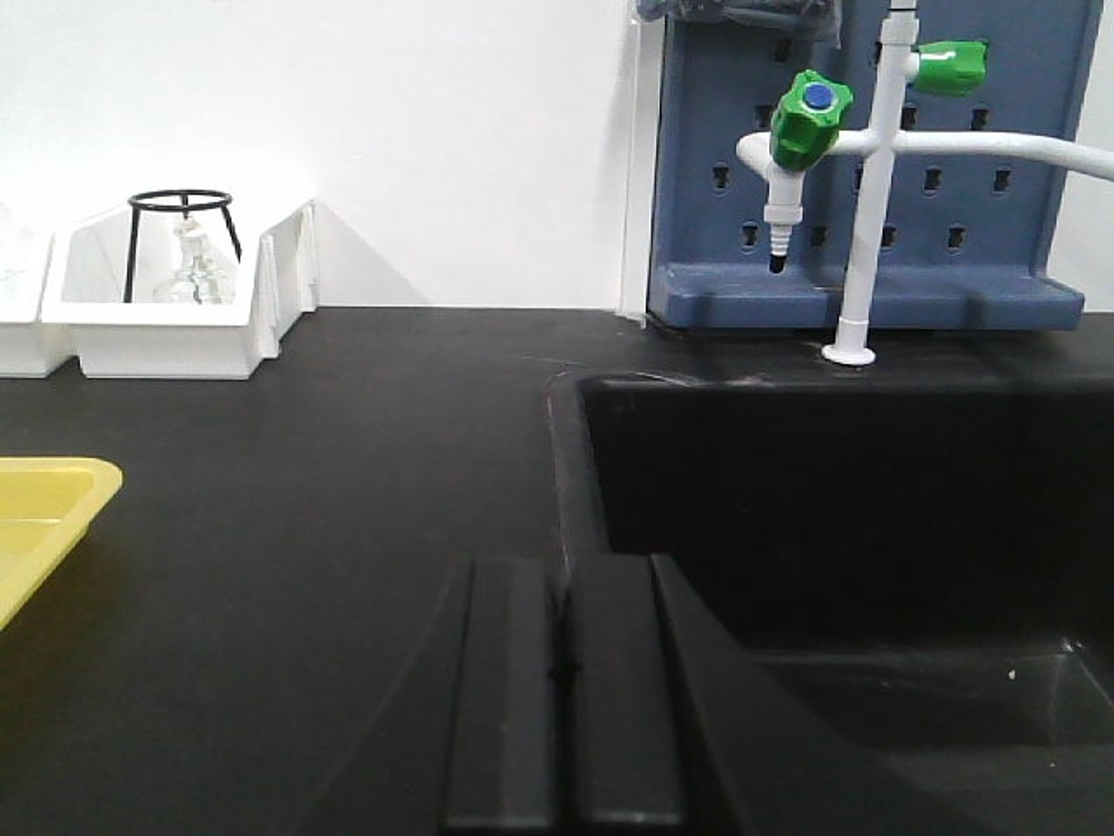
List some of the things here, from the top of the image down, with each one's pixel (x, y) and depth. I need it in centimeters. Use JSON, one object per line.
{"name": "white lab faucet", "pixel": [899, 65], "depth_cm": 61.5}
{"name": "blue drying rack", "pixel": [968, 239], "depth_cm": 84.3}
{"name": "white plastic bin", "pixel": [275, 281], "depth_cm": 77.6}
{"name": "clear glass bottle", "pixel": [197, 281], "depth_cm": 76.8}
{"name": "white plastic bin", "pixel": [30, 347], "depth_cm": 69.1}
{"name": "yellow tray", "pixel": [47, 505], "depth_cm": 49.7}
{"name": "black sink", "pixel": [848, 605], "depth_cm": 75.5}

